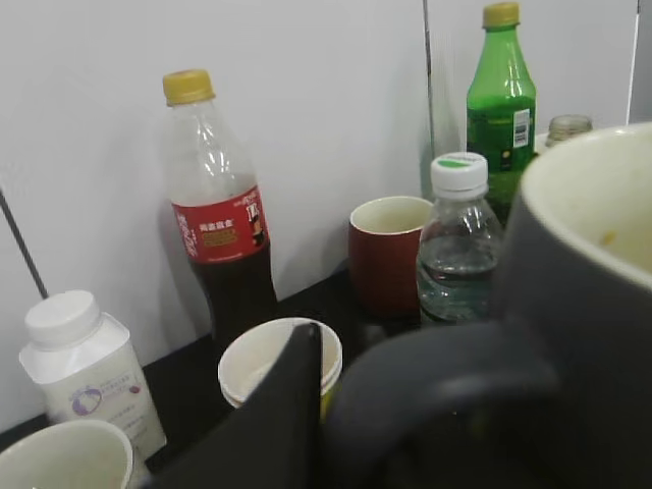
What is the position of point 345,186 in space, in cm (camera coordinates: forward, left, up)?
(45.7, -1.8, 3.7)

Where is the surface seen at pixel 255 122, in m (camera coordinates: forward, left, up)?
(0.389, 0.055, 0.082)

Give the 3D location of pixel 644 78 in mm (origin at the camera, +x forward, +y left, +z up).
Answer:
(674, -424, 198)

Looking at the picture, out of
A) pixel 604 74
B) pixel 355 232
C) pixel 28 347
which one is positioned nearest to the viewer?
pixel 28 347

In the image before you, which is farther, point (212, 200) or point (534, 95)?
point (534, 95)

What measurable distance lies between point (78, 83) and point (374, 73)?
0.776 feet

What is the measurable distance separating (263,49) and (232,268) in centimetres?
17.1

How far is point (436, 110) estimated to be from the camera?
0.495 metres

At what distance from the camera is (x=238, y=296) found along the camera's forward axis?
13.07 inches

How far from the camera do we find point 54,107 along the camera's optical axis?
1.032 feet

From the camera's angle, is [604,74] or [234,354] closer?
[234,354]

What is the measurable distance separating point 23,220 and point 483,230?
11.13 inches

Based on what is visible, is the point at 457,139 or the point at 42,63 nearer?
the point at 42,63

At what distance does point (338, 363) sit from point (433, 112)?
319mm

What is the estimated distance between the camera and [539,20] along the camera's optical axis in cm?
53.0

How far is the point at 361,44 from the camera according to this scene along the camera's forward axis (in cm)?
42.4

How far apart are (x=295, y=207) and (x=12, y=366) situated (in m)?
0.235

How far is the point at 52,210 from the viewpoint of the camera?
1.083 feet

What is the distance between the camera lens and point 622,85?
663 millimetres

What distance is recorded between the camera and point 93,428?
0.758ft

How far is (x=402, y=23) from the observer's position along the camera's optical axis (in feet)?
1.448

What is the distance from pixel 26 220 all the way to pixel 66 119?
0.228 feet

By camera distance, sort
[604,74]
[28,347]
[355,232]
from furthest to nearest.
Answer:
1. [604,74]
2. [355,232]
3. [28,347]
